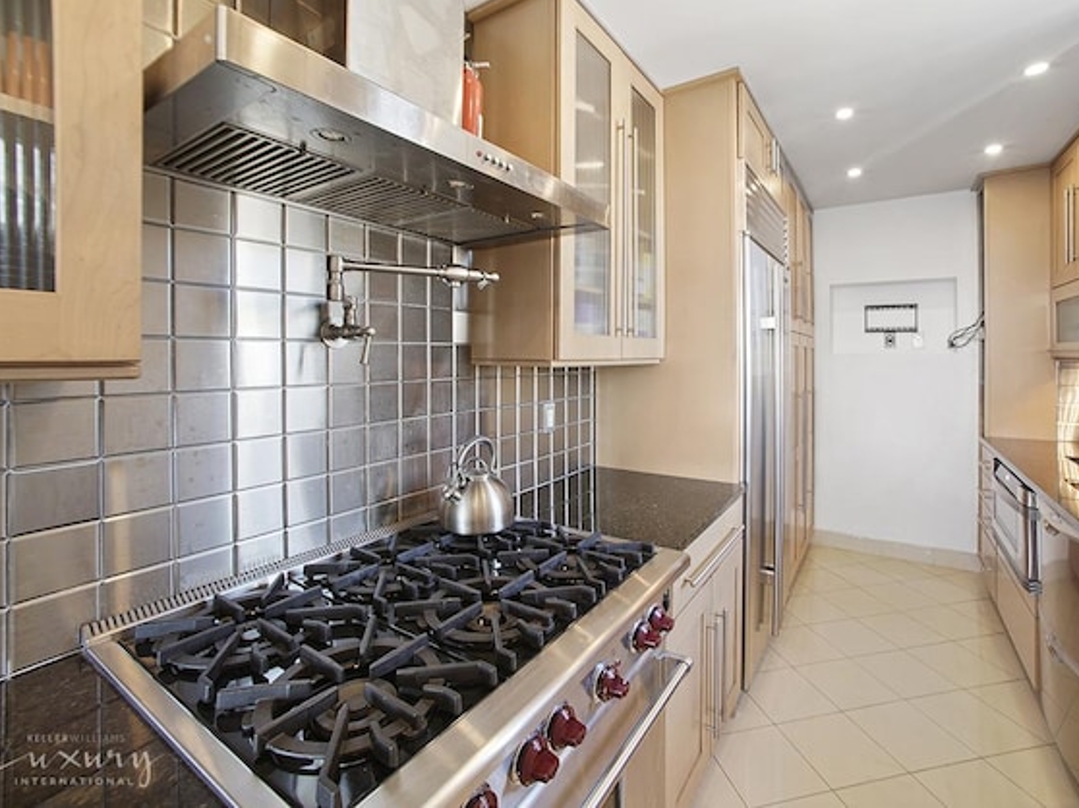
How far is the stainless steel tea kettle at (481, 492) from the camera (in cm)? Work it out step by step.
Opposite edges: (478, 435), (478, 536)
Actual span ≈ 24.5 cm
Span in the image = 536 - 435 = 101 px
Focal length ≈ 530 px
Depth = focal length × actual span / span in the image = 530 × 24.5 / 101 = 128.6 cm
